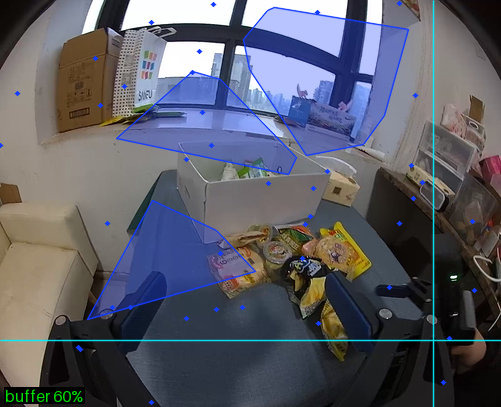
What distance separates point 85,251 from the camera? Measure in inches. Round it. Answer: 23 in.
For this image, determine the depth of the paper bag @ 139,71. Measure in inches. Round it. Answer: 20 in.
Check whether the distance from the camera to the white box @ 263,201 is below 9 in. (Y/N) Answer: N.
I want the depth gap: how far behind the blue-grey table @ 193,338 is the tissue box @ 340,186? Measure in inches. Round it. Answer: 12 in.
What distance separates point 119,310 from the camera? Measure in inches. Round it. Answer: 3 in.
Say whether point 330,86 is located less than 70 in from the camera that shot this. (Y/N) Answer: Y.
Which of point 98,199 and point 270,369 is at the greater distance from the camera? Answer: Point 98,199.
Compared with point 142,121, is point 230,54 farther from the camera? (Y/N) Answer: Y.
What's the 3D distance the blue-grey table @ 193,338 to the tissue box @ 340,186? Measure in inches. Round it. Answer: 20 in.
